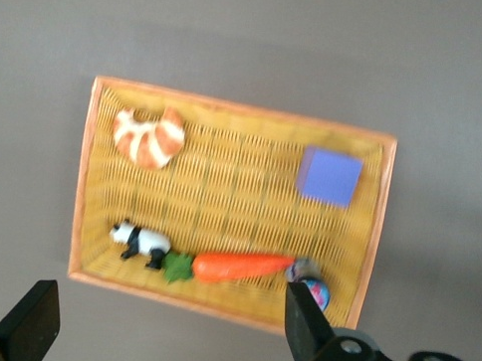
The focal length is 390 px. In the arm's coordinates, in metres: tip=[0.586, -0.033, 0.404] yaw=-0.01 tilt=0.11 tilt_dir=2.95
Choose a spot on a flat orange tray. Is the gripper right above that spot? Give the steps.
Flat orange tray: pixel (82, 186)
Going straight down, the gripper lands at: (221, 183)
Gap right in the picture ≈ -0.187 m
Gap up in the picture ≈ 0.004 m
Picture right, in the arm's axes = (cos(yaw), sin(yaw)) = (cos(-0.01), sin(-0.01)) = (1.000, -0.010)
Picture up, in the arm's axes = (-sin(yaw), cos(yaw)) = (0.010, 1.000)
Move = gap right × picture right + gap up × picture up = -0.187 × (1.000, -0.010) + 0.004 × (0.010, 1.000) = (-0.187, 0.006) m
Target = tip + move = (0.586, -0.033) + (-0.187, 0.006) = (0.399, -0.027) m
Distance to move = √((-0.187)² + 0.006²) = 0.187 m
Lined up (within 0.02 m)? 0.187 ≥ 0.02, so no
